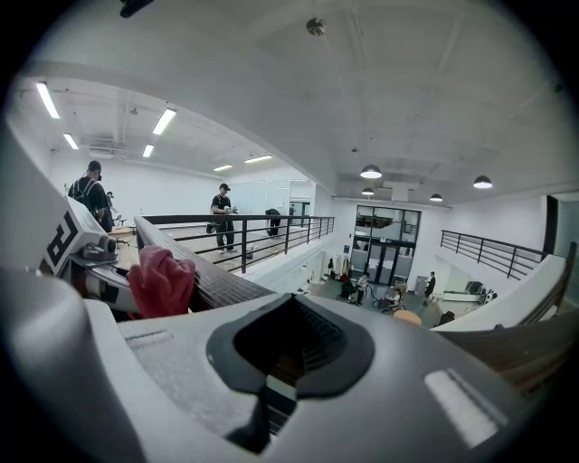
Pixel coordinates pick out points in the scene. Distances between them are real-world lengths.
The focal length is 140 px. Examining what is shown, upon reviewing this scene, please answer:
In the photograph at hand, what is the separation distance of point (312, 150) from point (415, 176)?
5085mm

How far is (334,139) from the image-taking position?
12.357 feet

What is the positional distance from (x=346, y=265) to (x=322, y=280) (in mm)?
1598

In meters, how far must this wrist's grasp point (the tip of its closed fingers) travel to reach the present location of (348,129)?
4.43

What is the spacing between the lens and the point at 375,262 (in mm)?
6806

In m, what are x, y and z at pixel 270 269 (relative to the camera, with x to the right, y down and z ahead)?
(-0.385, 0.686, 2.173)

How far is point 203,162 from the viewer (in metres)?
5.54

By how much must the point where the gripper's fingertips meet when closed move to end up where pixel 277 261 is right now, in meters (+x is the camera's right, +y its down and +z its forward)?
(-0.319, 0.589, 2.452)

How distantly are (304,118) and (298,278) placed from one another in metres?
4.06

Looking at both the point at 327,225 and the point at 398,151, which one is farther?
the point at 327,225

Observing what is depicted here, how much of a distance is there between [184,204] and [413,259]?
11.72 metres

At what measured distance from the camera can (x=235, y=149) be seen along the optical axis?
4947 millimetres

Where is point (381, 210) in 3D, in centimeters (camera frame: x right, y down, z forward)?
(464.4, -97.0, 654.2)

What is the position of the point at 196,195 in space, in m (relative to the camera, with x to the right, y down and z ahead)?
(-4.767, -1.597, 5.749)

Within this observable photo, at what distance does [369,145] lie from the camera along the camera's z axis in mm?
3663

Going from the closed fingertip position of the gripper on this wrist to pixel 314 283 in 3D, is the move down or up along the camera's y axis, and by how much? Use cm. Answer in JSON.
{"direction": "down", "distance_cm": 285.0}

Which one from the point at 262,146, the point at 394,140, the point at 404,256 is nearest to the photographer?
the point at 262,146

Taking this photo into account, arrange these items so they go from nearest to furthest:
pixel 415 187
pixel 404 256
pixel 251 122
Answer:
pixel 251 122 → pixel 415 187 → pixel 404 256

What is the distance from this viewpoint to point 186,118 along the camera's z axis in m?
2.26

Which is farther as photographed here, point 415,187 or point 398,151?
point 415,187

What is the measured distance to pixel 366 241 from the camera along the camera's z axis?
6.96m

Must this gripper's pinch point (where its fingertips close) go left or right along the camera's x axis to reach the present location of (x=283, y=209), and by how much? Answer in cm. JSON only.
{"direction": "left", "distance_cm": 40.7}

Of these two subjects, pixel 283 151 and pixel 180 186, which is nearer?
pixel 283 151

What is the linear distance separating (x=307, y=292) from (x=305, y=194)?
462.3cm

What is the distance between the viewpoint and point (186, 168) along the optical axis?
495.3 centimetres

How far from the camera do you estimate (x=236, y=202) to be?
20.909ft

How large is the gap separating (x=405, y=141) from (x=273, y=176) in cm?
496.3
